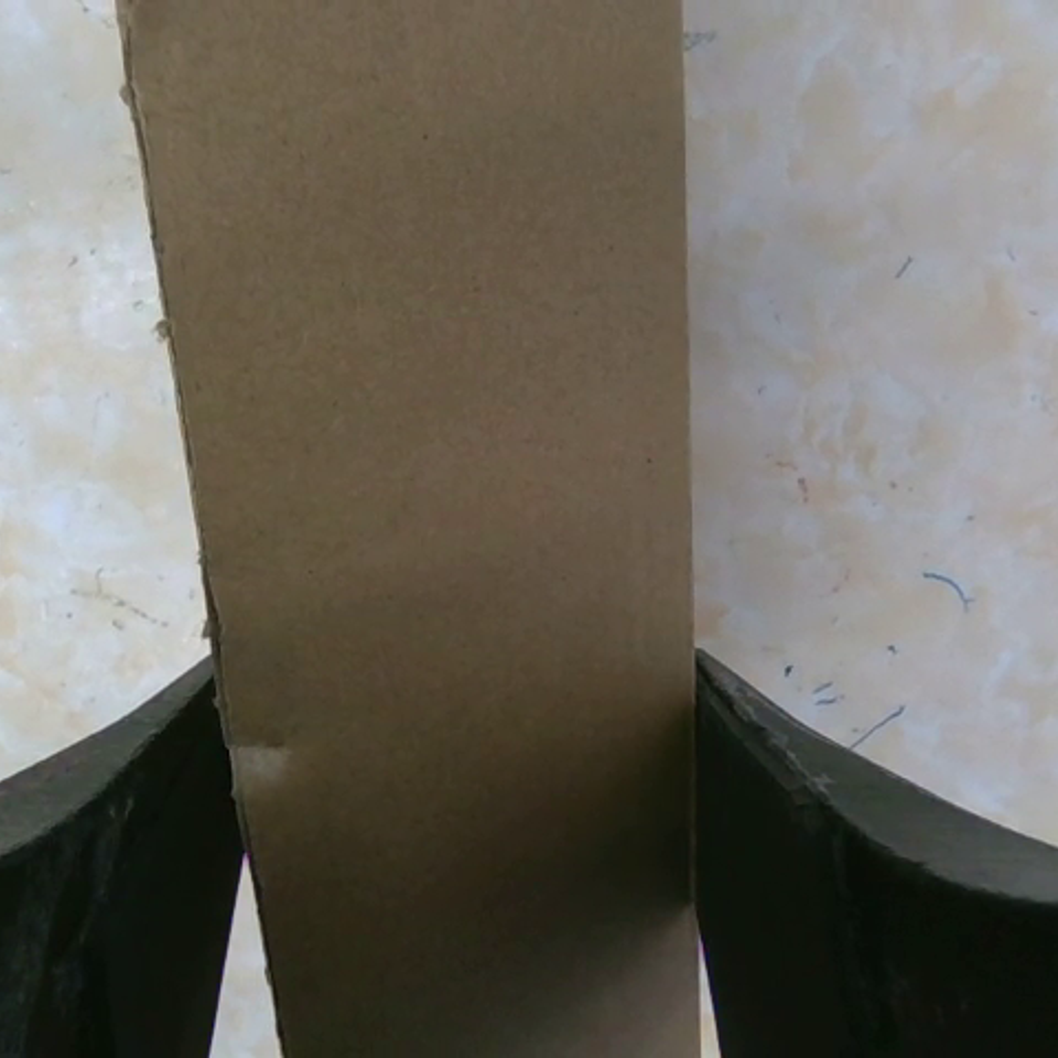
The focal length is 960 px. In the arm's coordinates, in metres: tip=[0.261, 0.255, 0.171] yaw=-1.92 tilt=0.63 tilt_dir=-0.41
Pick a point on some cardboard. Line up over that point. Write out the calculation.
Cardboard: at (417, 155)
Spot straight below the gripper: (473, 666)
Offset right in the image ≈ -0.006 m
Offset up in the image ≈ 0.069 m
Image right, in the arm's axes = (cos(yaw), sin(yaw)) = (cos(-1.92), sin(-1.92)) = (-0.342, -0.940)
Image up, in the arm's axes = (-sin(yaw), cos(yaw)) = (0.940, -0.342)
Move = offset right * image right + offset up * image up = -0.006 * (-0.342, -0.940) + 0.069 * (0.940, -0.342) = (0.067, -0.018) m
New position = tip + move = (0.261, 0.255) + (0.067, -0.018) = (0.328, 0.237) m
Distance to move = sqrt(0.067^2 + (-0.018)^2) = 0.069 m
Lined up before moving (within 0.02 m)? 0.069 >= 0.02, so no
